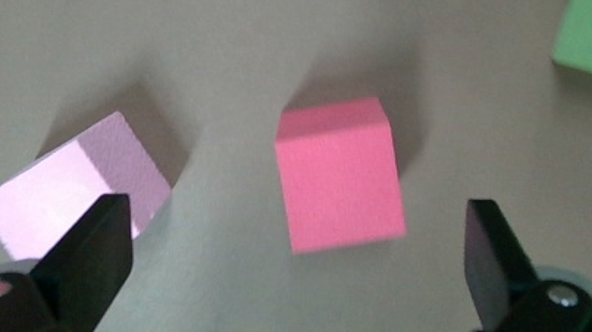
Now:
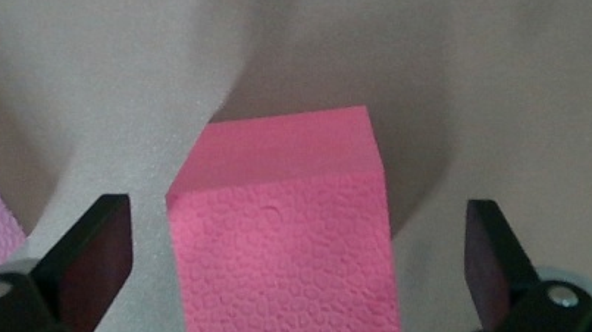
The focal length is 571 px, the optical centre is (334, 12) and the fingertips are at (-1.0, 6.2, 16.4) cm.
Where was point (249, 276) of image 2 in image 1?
[320, 184]
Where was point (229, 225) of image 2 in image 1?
[309, 157]
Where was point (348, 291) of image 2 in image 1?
[374, 192]
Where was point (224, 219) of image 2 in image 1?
[306, 154]
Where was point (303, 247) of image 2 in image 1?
[349, 169]
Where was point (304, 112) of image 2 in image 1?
[340, 102]
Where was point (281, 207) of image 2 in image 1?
[336, 147]
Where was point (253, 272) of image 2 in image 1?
[322, 182]
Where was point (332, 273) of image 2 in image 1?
[365, 183]
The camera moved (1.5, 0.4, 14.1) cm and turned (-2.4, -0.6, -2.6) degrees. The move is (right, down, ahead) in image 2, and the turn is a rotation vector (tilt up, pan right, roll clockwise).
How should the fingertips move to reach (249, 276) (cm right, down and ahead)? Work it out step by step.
In image 1: (320, 184)
Lens distortion: small
Without the rotation = (320, 184) rotated by (2.4, 0.6, 2.6) degrees = (319, 158)
Parallax in y = 158 - 276 = -118 px
Pixels from centre = 158 - 12 = 146 px
Depth = (focal length · move down - pixels from centre · move ahead) / parallax = (571 · 0.4 - 146 · 14.1) / (-118) = (228.4 - 2058.6) / (-118) = -1830.2 / (-118) = 15.5 cm
Right of the camera = (x - centre x) · depth / focal length = (249 - 334) · 15.5 / 571 = -2.3 cm
Down from the camera = (y - centre y) · depth / focal length = (276 - 12) · 15.5 / 571 = 7.2 cm
From the fingertips = (right, down, depth) - fingertips = (-2.3, 7.2, 15.5) - (-1.0, 6.2, 16.4) = (-1.3, 1.0, -0.9) cm
Between the fingers? yes
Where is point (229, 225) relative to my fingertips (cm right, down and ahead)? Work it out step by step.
In image 1: (309, 157)
Lens distortion: small
Without the rotation = (309, 157) rotated by (2.4, 0.6, 2.6) degrees = (309, 131)
Parallax in y = 131 - 225 = -94 px
Pixels from centre = 131 - 12 = 119 px
Depth = (focal length · move down - pixels from centre · move ahead) / parallax = (571 · 0.4 - 119 · 14.1) / (-94) = (228.4 - 1677.9) / (-94) = -1449.5 / (-94) = 15.4 cm
Right of the camera = (x - centre x) · depth / focal length = (229 - 334) · 15.4 / 571 = -2.8 cm
Down from the camera = (y - centre y) · depth / focal length = (225 - 12) · 15.4 / 571 = 5.7 cm
From the fingertips = (right, down, depth) - fingertips = (-2.8, 5.7, 15.4) - (-1.0, 6.2, 16.4) = (-1.8, -0.5, -1.0) cm
Between the fingers? yes
